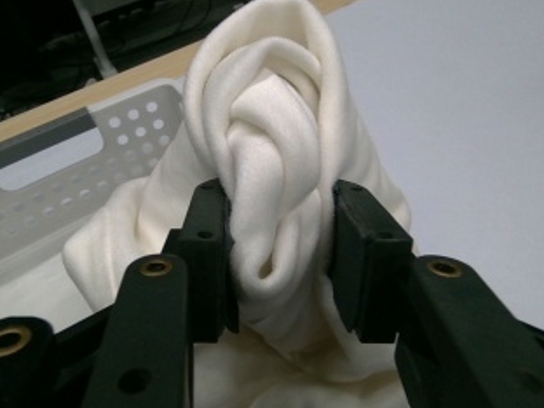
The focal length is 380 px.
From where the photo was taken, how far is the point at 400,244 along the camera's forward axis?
78 millimetres

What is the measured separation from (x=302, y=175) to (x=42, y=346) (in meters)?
0.063

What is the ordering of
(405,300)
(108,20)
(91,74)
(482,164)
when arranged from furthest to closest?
(108,20), (91,74), (482,164), (405,300)

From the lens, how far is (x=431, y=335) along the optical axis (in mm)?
65

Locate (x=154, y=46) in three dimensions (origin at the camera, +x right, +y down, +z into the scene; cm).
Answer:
(-53.7, -71.9, 169.2)

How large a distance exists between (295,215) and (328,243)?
1.3cm

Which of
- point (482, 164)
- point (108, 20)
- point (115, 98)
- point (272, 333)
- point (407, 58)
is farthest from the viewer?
point (108, 20)

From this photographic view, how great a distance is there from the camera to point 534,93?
365 mm

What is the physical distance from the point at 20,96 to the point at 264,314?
1.854m

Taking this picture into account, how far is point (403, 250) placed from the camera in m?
0.078

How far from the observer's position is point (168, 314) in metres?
0.060

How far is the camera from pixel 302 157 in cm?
9.1

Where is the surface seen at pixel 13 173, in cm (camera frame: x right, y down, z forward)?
(-24.1, -2.8, 33.7)

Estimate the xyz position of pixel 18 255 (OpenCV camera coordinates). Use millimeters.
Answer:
(-197, 40, 282)

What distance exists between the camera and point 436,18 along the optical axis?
1.513ft

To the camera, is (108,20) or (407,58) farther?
(108,20)

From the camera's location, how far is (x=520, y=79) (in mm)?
380

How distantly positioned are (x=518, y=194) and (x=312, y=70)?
256 mm

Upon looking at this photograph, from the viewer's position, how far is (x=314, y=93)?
0.108 metres

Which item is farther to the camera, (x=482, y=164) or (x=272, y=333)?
(x=482, y=164)

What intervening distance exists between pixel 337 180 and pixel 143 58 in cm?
176.0

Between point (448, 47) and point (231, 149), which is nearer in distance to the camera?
point (231, 149)

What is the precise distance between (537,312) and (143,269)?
0.254 metres
